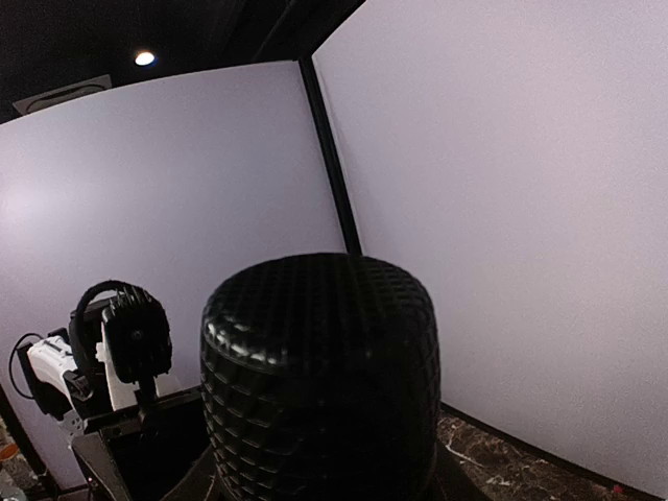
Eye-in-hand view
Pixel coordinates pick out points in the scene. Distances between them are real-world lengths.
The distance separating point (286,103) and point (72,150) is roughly 0.553 metres.
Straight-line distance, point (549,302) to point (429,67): 0.452 metres.
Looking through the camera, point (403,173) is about 0.729 metres away.
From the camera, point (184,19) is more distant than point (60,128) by 1.618 metres.
